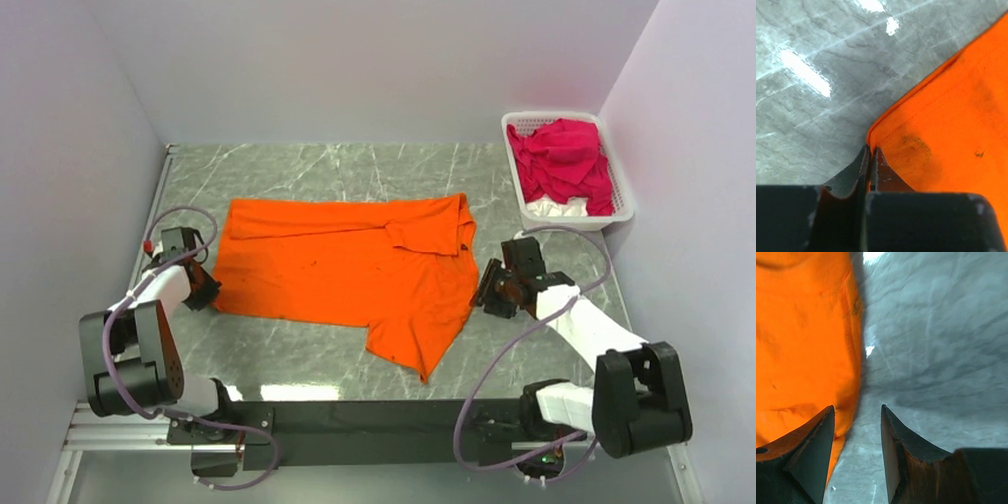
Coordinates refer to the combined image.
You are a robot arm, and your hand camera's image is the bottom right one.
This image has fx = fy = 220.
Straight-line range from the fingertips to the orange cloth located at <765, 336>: 90 millimeters.
